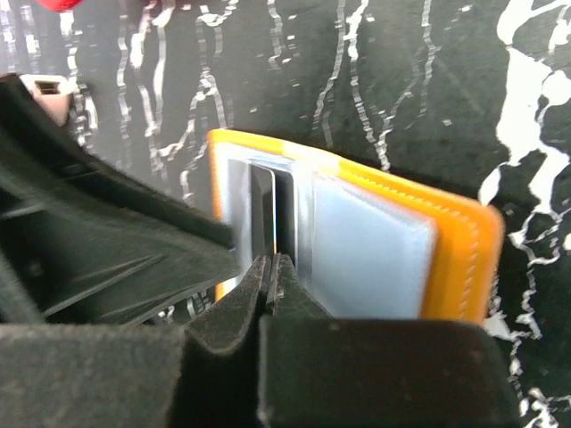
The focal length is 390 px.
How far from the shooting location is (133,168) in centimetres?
27.6

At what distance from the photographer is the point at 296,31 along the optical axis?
158mm

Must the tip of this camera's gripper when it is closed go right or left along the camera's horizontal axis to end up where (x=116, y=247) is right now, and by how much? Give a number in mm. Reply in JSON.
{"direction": "left", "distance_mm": 61}

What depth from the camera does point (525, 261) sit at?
11.8cm

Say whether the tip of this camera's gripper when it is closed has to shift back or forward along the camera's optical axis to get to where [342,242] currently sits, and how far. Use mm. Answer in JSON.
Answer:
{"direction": "back", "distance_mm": 32}

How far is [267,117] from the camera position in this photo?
179 mm

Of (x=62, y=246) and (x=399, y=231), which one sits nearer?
(x=399, y=231)

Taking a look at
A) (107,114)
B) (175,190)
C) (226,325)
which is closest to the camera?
(226,325)

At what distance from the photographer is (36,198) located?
0.128 m

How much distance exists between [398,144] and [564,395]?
3.81 inches

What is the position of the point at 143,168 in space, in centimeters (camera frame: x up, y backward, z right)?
(3.1, -26.6, -9.7)

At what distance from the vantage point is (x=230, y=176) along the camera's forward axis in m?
0.162

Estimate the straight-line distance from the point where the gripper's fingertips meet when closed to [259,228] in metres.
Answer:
0.015

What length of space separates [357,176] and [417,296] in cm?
3.8

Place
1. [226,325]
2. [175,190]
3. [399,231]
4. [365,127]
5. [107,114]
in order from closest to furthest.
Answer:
[226,325] < [399,231] < [365,127] < [175,190] < [107,114]

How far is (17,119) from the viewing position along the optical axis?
0.155 meters

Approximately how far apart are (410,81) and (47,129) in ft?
0.478

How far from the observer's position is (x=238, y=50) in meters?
0.182

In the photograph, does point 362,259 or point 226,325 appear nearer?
point 226,325

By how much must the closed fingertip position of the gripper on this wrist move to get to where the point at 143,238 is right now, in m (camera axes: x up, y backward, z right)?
(0.009, -0.005, -0.051)

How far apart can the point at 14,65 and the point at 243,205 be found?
0.388 metres

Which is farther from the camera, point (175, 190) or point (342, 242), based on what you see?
point (175, 190)

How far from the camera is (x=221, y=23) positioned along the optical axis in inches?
7.34

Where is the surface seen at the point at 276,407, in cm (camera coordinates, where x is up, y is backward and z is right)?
(-1.5, -2.9, -0.1)

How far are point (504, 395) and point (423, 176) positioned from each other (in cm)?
11.3

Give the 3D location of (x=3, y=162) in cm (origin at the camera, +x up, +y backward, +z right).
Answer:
(1.6, -12.1, -8.8)

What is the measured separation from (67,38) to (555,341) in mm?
362
